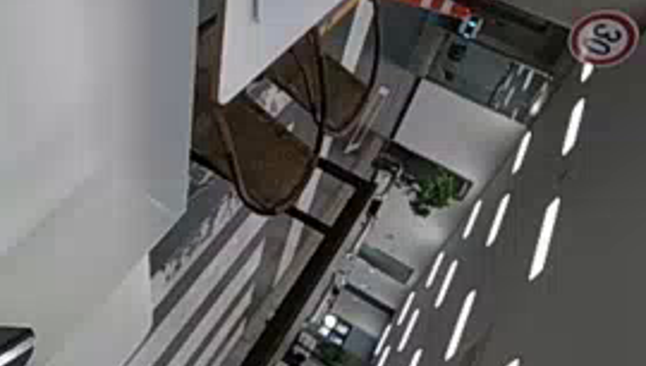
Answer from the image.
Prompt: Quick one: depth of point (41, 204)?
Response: about 374 mm

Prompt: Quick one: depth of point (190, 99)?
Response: about 337 mm

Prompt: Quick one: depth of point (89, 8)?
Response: about 319 mm

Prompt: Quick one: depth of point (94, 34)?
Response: about 335 mm

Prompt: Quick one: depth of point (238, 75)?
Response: about 845 mm

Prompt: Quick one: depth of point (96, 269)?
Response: about 368 mm

